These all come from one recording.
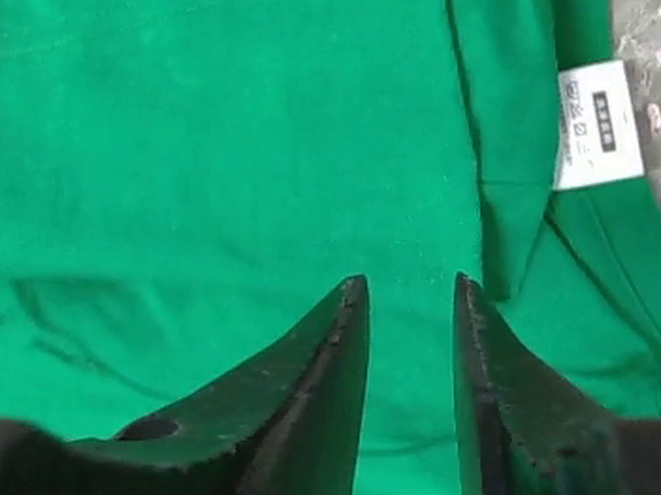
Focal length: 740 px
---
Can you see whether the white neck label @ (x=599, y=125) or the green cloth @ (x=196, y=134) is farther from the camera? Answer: The green cloth.
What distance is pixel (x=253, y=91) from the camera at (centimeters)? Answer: About 22.2 centimetres.
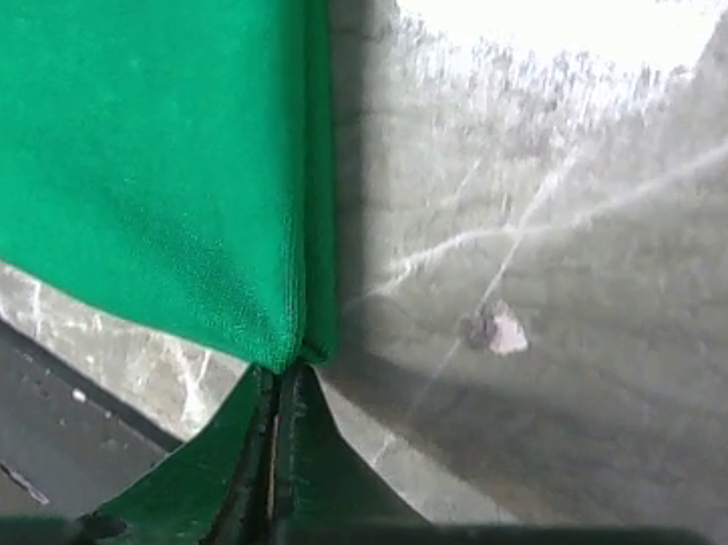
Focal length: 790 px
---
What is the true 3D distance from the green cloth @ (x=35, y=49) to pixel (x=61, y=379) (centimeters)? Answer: About 11.0 centimetres.
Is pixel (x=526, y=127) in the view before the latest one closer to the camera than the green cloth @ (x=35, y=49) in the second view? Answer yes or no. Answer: No.
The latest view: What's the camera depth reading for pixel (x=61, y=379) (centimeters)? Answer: About 23.2 centimetres.
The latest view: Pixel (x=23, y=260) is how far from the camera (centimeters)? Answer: About 20.4 centimetres.
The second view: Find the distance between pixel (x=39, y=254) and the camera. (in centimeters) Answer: About 19.5 centimetres.
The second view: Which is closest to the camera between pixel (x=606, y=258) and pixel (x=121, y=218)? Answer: Pixel (x=606, y=258).
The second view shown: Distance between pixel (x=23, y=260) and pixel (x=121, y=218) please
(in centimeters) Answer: About 5.8 centimetres.
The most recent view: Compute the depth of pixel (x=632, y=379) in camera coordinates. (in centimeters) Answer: About 11.3 centimetres.
